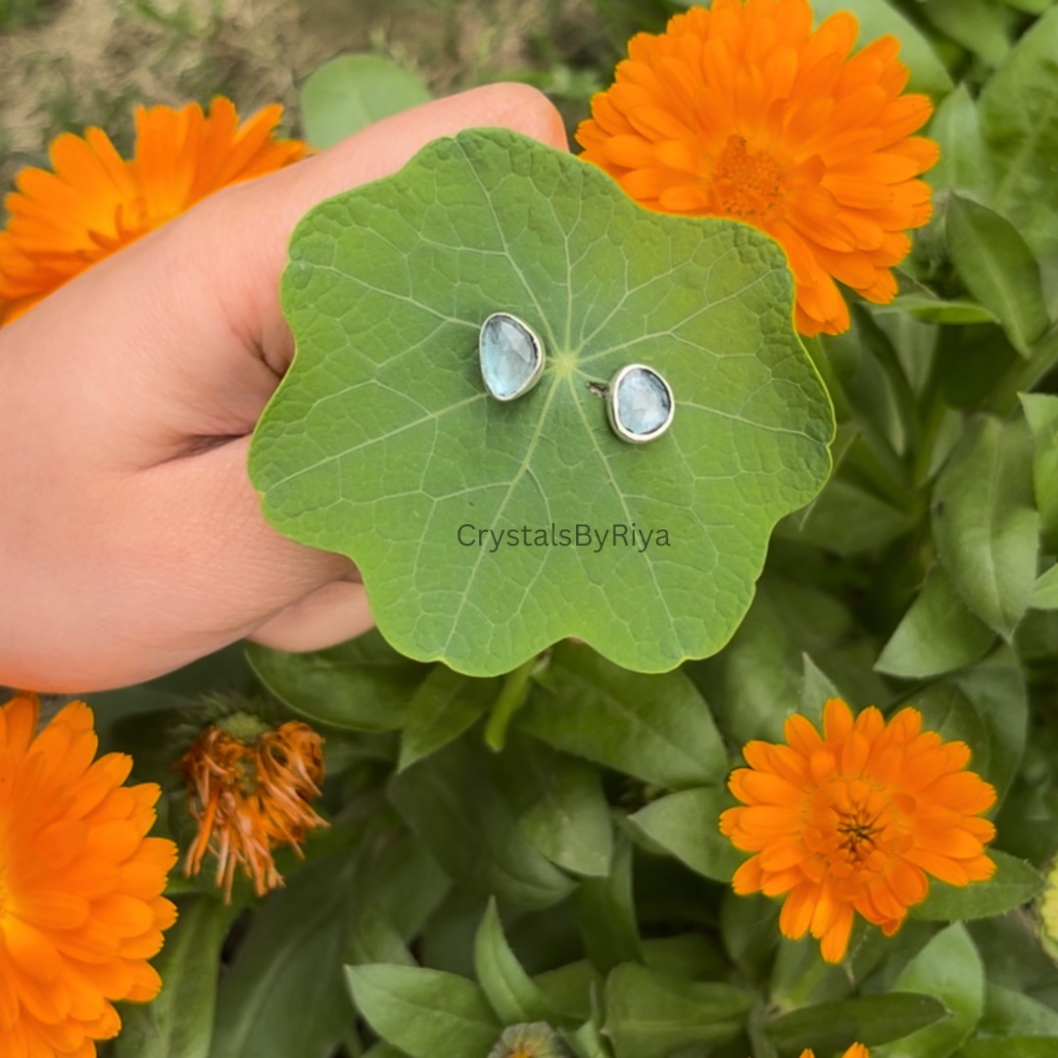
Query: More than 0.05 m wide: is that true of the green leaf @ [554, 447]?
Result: yes
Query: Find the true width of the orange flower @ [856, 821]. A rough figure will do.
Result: Edge to edge, the orange flower @ [856, 821] spans 0.04 m.
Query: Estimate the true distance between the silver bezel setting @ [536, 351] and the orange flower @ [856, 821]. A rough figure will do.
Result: The distance from the silver bezel setting @ [536, 351] to the orange flower @ [856, 821] is 0.09 m.
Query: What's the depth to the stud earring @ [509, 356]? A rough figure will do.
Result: The camera sees the stud earring @ [509, 356] at a depth of 0.21 m.
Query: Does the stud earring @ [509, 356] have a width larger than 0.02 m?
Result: no
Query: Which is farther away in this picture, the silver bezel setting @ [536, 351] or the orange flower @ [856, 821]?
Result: Of the silver bezel setting @ [536, 351] and the orange flower @ [856, 821], the one sitting further away is the orange flower.
